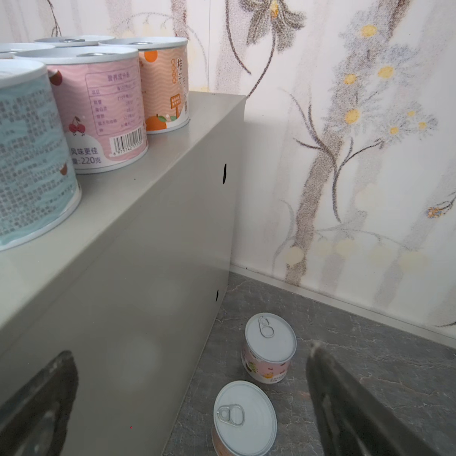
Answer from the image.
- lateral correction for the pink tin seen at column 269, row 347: right by 11.8 cm
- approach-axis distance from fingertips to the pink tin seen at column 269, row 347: 19.6 cm
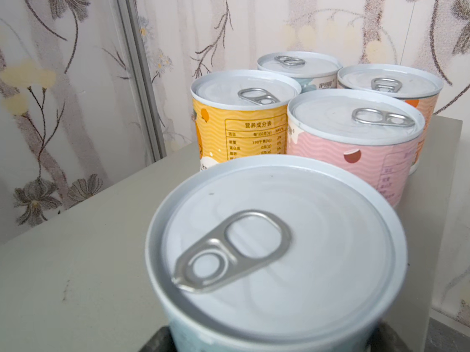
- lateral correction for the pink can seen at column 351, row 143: right by 3.9 cm
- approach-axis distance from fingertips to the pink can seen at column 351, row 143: 6.6 cm
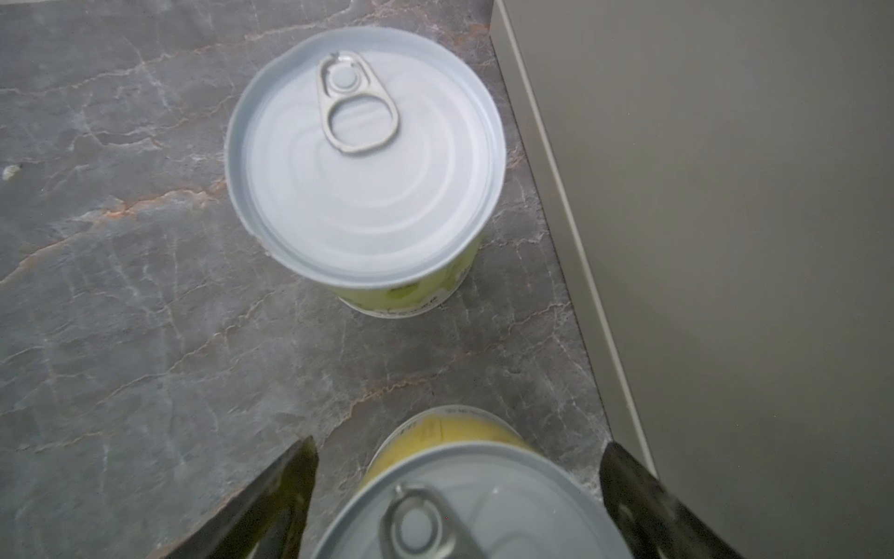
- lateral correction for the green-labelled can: left by 2.3 cm
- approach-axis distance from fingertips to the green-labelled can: 3.0 cm
